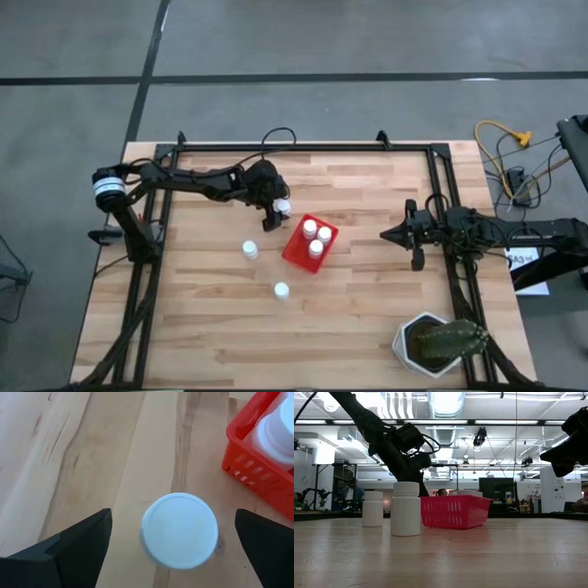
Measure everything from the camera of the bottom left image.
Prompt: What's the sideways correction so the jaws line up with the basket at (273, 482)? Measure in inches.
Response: 2.8 in to the right

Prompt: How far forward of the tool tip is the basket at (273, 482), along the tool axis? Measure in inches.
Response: about 1.0 in

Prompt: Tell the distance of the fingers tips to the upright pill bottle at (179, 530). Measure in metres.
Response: about 0.023 m

